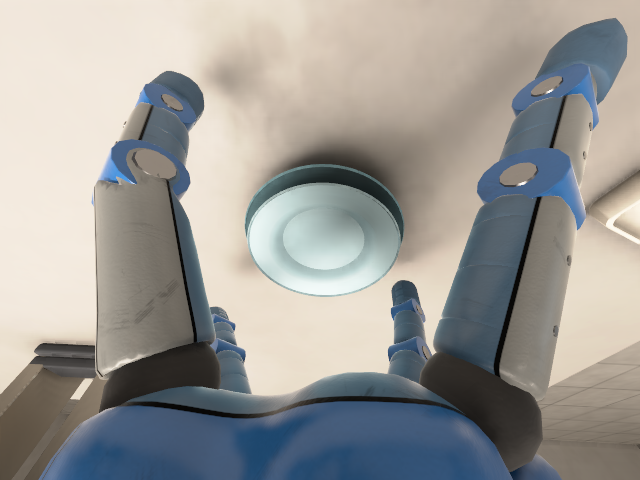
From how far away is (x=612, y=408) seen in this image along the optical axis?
2.85m

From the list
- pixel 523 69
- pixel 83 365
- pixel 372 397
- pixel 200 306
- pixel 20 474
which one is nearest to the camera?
pixel 372 397

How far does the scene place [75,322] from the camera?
0.987ft

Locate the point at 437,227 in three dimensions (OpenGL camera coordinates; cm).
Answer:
(9.0, 1.0, -17.9)

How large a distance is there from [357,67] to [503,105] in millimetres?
81

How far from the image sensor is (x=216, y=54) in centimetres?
11.5

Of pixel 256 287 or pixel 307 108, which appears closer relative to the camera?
pixel 307 108

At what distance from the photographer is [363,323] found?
0.902ft

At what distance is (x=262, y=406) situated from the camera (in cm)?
3.8

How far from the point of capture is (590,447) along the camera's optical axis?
400.6 centimetres

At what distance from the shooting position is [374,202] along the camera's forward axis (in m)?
0.13

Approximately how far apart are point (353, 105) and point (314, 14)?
4.1 centimetres

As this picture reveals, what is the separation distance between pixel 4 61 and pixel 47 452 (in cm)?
38.5

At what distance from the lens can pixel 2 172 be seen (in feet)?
0.53

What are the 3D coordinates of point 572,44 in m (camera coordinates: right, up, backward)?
(0.072, 0.056, -0.067)

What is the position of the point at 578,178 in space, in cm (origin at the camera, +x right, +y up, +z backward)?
(6.1, 1.5, -5.5)

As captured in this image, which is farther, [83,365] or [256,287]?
[83,365]

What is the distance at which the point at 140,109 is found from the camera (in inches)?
2.71

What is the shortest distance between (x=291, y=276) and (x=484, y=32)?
0.557ft

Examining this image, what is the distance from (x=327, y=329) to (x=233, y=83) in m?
0.26

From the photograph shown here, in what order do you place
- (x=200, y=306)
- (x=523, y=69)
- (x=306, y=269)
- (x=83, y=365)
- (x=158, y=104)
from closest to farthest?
1. (x=200, y=306)
2. (x=158, y=104)
3. (x=523, y=69)
4. (x=306, y=269)
5. (x=83, y=365)

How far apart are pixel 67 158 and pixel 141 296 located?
184 mm

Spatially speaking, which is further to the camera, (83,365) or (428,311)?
(83,365)
